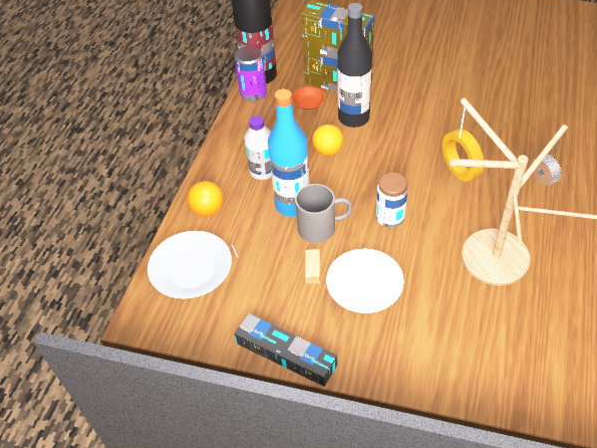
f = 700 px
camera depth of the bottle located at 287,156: 133 cm
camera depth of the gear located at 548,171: 129 cm
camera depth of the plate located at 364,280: 135 cm
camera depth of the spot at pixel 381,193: 137 cm
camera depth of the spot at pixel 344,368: 125 cm
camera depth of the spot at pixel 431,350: 126 cm
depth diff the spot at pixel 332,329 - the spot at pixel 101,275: -103 cm
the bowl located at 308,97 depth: 170 cm
